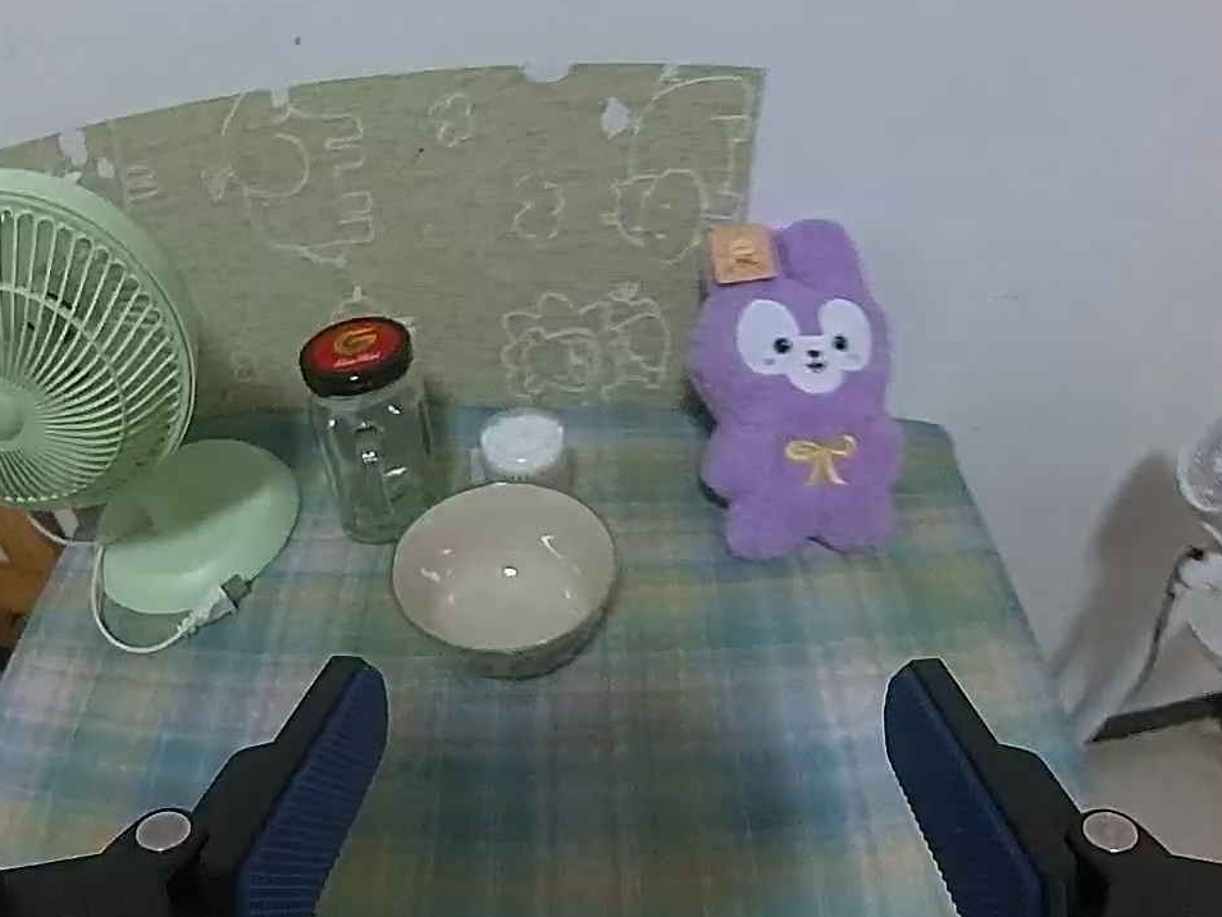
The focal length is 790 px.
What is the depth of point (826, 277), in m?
0.509
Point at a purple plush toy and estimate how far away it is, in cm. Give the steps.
Position in the image: (784, 355)
Edges: (774, 238), (812, 538)
Span in pixels = √((812 − 774)² + (538 − 238)²) = 302 px
True span ≈ 20.3 cm
Distance from the camera = focal length × true span / span in pixels = 790 × 20.3 / 302 = 53.1 cm
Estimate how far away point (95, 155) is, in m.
0.458
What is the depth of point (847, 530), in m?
0.509
